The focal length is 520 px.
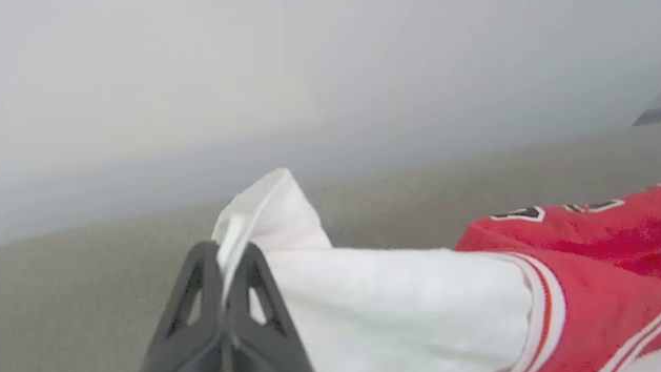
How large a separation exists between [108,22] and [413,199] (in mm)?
304

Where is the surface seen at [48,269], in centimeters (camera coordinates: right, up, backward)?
(-22.9, -7.0, -39.0)

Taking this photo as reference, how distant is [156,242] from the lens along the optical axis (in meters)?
0.416

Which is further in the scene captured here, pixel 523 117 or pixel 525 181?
pixel 523 117

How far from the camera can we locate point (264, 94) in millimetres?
532

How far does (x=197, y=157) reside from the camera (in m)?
0.574

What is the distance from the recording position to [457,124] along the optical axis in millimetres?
695

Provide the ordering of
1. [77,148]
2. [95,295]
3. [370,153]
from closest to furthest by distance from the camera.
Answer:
[95,295] → [77,148] → [370,153]

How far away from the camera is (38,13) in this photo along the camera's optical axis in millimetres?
369

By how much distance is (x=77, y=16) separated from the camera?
384 mm

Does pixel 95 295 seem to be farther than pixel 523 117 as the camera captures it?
No

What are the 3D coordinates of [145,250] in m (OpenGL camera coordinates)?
(-0.153, -0.054, -0.410)

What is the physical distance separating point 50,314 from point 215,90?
260mm

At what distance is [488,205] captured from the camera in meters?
0.479

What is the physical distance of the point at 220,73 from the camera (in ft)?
1.606

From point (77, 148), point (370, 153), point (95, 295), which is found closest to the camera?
point (95, 295)

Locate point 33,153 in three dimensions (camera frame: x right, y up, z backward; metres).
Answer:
(-0.306, 0.033, -0.487)

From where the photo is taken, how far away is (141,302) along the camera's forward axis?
0.386 metres

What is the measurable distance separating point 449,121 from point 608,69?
0.206 meters

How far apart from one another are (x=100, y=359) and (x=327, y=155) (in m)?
0.376

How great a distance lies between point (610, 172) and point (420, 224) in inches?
7.78

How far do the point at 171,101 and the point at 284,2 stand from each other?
0.152 m
